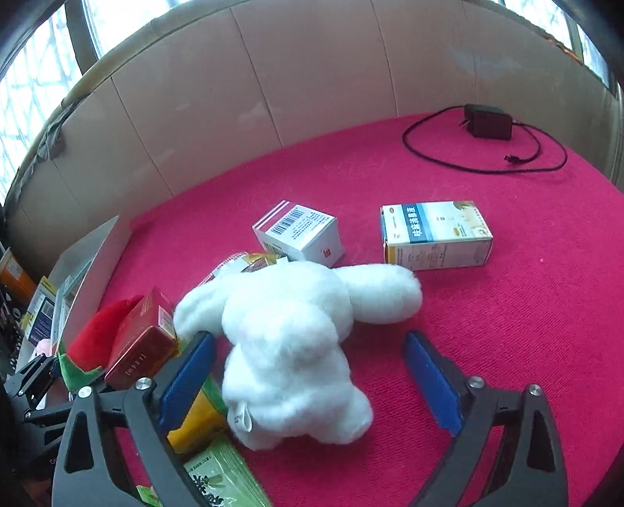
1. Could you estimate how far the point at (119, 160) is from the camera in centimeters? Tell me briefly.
Approximately 27.0 centimeters.
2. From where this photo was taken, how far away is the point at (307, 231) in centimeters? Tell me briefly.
Roughly 14.0 centimeters.
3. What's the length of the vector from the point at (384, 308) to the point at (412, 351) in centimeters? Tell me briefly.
Close to 2.5 centimeters.
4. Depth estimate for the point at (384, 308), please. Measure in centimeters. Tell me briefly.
Approximately 10.4 centimeters.
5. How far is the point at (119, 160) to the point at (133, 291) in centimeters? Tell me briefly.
Somewhere around 23.6 centimeters.
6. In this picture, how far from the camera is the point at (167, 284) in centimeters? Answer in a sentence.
The camera is 19.8 centimeters from the point at (167, 284).
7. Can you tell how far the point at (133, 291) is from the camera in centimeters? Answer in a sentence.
The depth is 21.0 centimeters.
